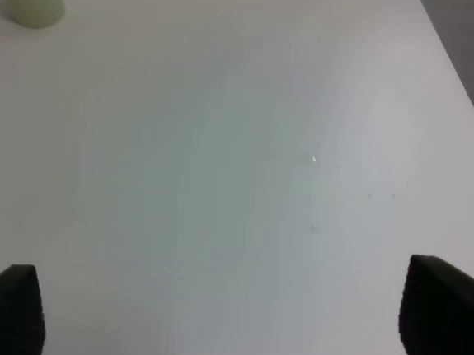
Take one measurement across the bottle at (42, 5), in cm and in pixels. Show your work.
True size ≈ 5.4 cm
Edge pixels: (9, 5), (63, 5)
Apparent size = 63 - 9 = 54 px
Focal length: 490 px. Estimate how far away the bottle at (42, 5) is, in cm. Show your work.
Distance = focal length · true size / apparent size = 490 · 5.4 / 54 = 49.0 cm
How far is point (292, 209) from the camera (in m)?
0.399
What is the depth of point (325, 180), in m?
0.415
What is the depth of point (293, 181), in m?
0.415
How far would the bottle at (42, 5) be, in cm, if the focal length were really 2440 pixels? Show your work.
Distance = focal length · true size / apparent size = 2440 · 5.4 / 54 = 244.0 cm
